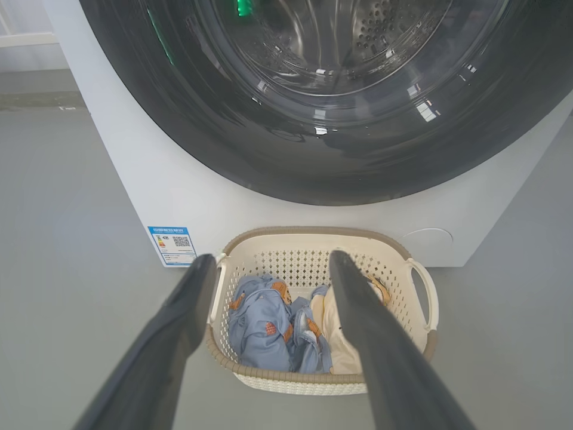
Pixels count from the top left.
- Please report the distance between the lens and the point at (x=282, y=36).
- The point at (x=282, y=36) lies at roughly 329 mm from the camera.
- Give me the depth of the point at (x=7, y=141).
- Along the camera's viewing axis, the point at (x=7, y=141) is 873 mm out.
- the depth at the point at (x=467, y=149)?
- The camera is separated from the point at (x=467, y=149) by 330 mm.
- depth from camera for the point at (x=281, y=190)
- The camera sees the point at (x=281, y=190) at a depth of 378 mm.
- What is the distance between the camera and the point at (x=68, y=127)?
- From the viewpoint of this photo, the point at (x=68, y=127) is 934 mm away.
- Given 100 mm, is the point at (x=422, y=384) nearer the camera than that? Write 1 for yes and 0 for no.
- 1
